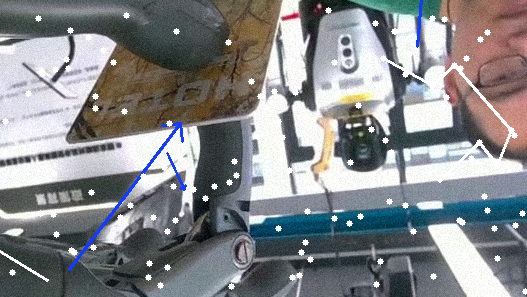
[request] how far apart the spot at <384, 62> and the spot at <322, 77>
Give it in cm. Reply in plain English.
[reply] Straight line: 19 cm.
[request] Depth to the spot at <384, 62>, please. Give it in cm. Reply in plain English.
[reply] 151 cm from the camera.
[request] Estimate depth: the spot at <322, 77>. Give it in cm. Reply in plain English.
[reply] It's roughly 151 cm from the lens.
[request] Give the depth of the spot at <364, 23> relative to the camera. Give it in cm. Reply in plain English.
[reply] Somewhere near 149 cm.
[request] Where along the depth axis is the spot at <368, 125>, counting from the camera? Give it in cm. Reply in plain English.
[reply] It's about 158 cm away.
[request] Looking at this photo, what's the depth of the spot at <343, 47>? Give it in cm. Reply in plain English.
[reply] It's roughly 150 cm from the lens.
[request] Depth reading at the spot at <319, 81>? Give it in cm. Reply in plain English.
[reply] I'd estimate 151 cm.
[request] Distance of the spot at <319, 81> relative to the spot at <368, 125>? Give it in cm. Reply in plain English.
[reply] Around 23 cm, point to point.
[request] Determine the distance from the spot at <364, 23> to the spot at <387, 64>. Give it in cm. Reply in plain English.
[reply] Approximately 15 cm.
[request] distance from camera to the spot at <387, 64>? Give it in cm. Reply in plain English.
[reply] Looks like 151 cm.
